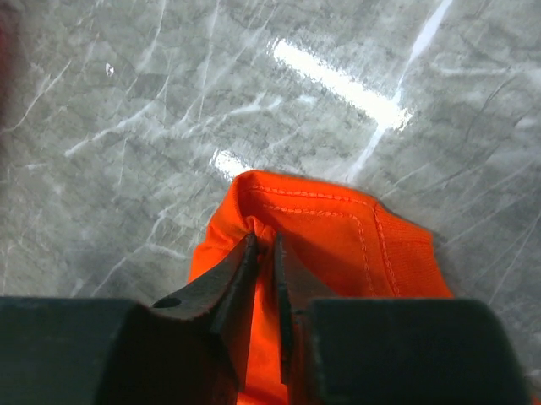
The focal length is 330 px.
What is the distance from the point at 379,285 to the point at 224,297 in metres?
0.074

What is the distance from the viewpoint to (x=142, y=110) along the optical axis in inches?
7.03

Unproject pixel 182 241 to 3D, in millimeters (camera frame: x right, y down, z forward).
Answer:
(-52, 22, 181)

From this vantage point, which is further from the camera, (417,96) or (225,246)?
(225,246)

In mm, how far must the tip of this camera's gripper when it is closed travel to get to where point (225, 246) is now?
22

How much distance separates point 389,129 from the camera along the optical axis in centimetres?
12.7

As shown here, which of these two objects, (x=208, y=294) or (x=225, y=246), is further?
(x=225, y=246)

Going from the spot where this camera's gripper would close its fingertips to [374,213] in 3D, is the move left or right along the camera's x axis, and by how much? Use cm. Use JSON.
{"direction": "right", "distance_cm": 4.4}

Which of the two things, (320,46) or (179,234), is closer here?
(320,46)

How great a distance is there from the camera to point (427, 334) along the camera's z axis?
0.032 metres

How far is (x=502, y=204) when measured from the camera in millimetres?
115

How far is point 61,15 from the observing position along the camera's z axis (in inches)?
7.65

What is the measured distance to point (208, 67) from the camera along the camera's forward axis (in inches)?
6.19

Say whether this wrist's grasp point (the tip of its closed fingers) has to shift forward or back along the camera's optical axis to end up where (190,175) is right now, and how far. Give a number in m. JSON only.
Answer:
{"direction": "forward", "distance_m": 0.022}

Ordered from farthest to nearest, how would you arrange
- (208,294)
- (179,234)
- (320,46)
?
(179,234), (320,46), (208,294)

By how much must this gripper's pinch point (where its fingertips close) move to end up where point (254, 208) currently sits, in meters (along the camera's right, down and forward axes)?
(-0.005, -0.015, 0.003)

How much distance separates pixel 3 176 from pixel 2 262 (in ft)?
0.243

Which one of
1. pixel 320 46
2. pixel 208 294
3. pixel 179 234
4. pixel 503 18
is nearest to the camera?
pixel 208 294

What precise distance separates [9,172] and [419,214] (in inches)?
10.95

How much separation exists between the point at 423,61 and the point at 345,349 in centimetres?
11.9

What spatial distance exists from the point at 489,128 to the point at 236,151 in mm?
103

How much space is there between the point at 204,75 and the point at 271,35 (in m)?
0.038

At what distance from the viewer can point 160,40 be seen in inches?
6.56

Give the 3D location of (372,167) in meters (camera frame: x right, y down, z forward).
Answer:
(0.038, -0.013, 0.132)

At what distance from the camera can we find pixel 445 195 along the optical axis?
0.123 meters

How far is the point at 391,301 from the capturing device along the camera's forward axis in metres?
0.034

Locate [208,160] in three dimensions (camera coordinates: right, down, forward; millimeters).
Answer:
(-34, -20, 165)
